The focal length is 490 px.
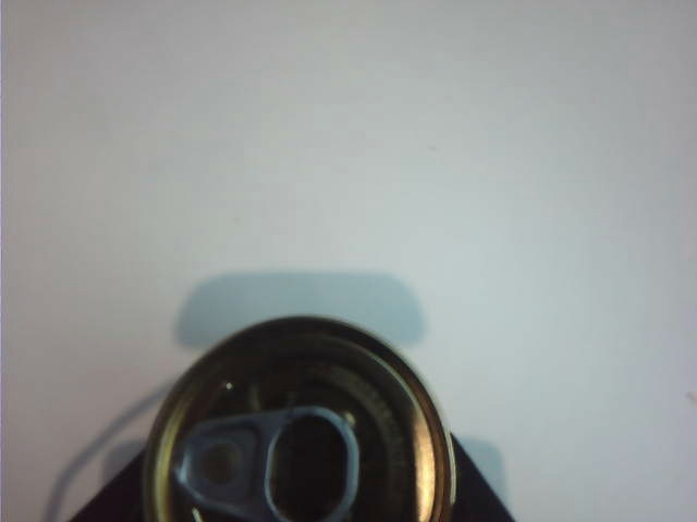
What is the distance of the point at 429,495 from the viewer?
0.085m

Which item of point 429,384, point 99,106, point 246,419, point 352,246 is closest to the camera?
point 246,419

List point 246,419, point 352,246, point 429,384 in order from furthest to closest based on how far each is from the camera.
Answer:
point 352,246 > point 429,384 > point 246,419

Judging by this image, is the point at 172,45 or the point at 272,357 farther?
the point at 172,45

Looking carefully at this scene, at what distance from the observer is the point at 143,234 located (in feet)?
0.619

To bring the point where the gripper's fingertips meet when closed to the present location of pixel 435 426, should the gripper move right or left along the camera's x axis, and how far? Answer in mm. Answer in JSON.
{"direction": "right", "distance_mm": 23}

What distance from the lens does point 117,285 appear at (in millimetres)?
181

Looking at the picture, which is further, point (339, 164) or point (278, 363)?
point (339, 164)

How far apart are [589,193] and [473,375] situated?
3.54 inches

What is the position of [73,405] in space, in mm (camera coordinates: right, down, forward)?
(-94, 49, 166)

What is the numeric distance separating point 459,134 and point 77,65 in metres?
0.168

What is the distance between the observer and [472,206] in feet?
0.643

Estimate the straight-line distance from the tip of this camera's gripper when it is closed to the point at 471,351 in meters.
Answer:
0.094

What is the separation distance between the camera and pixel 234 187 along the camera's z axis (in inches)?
7.76

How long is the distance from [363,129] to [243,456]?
0.151 m

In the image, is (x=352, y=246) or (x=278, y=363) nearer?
(x=278, y=363)

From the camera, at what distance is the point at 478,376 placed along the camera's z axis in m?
0.172

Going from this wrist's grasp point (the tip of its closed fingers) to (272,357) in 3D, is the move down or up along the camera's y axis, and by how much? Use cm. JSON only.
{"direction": "up", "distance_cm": 1.9}

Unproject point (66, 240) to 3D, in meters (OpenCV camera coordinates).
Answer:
(-0.108, -0.007, 0.187)

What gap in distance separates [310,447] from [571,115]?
0.186 m

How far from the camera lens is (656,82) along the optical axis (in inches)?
8.69

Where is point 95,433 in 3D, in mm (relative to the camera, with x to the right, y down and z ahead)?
(-85, 57, 163)

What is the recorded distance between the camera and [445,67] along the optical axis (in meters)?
0.221

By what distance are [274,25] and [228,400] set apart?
0.626 feet

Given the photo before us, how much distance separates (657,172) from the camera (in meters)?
0.203

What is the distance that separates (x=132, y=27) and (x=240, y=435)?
0.687 feet

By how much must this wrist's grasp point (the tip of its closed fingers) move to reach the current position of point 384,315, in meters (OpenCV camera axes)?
(0.020, -0.017, 0.083)
